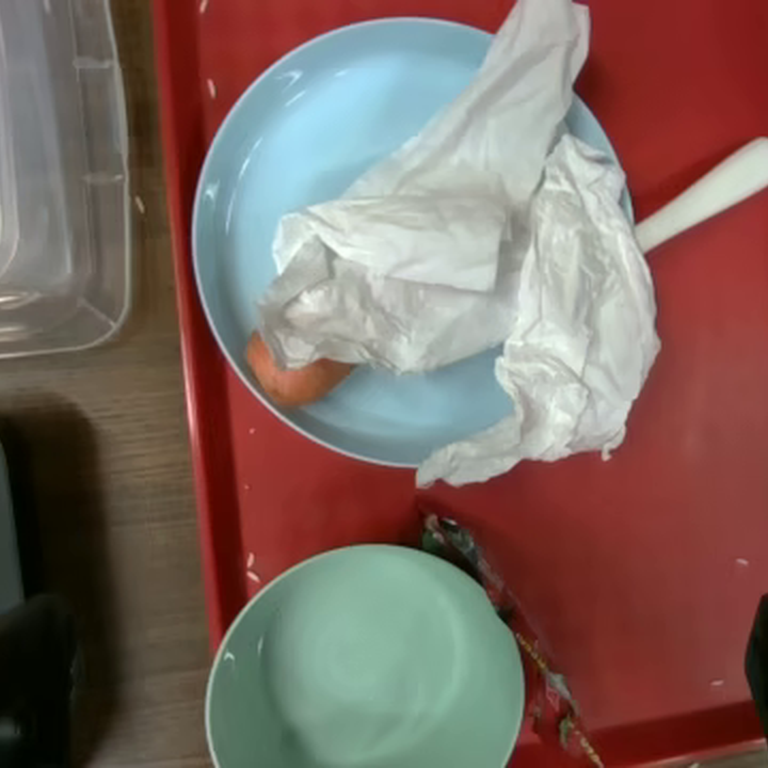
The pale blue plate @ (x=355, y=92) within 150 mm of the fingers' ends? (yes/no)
no
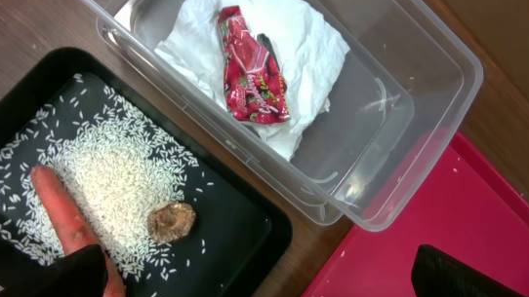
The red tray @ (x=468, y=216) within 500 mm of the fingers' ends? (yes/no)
yes
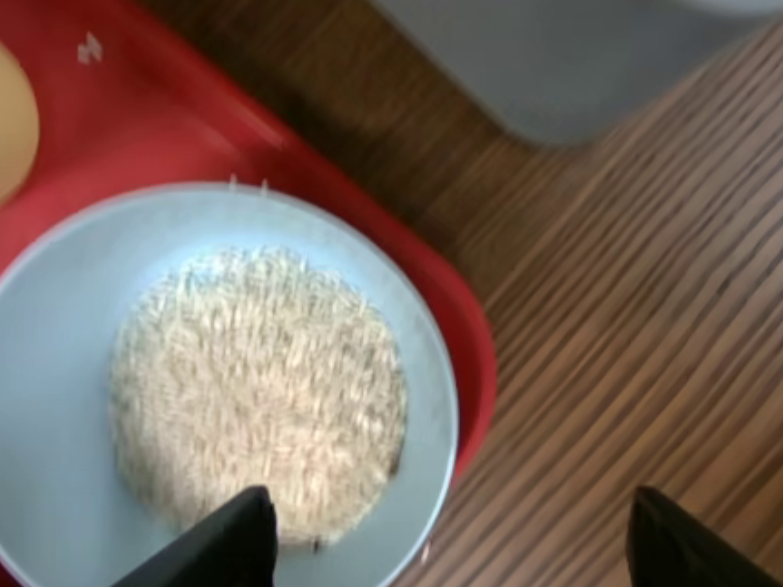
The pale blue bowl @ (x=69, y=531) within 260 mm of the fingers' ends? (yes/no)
yes
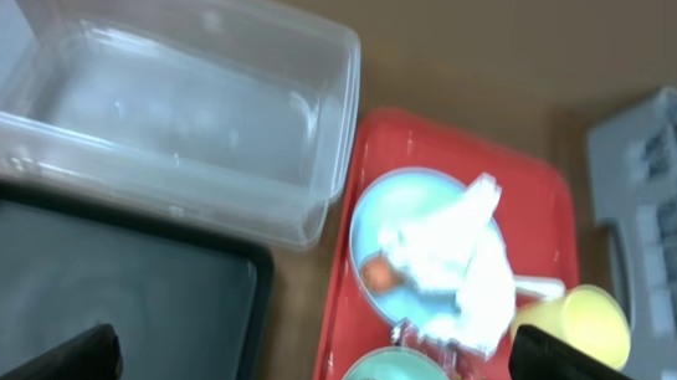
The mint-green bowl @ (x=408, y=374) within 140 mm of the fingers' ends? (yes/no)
no
